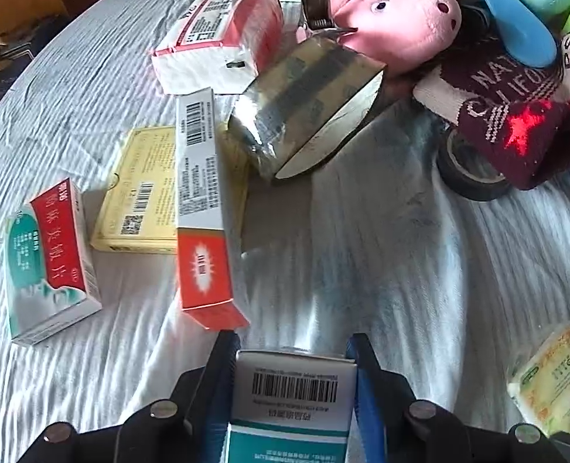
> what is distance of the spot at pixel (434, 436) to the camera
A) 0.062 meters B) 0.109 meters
A
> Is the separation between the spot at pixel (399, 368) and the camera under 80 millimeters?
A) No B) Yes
A
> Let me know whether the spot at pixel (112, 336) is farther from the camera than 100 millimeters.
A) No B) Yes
B
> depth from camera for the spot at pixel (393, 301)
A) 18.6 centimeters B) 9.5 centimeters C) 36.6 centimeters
A
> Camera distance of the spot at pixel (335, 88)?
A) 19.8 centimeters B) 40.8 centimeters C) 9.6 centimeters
A
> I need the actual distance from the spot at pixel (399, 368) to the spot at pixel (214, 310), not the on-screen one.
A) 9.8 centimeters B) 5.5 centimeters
A
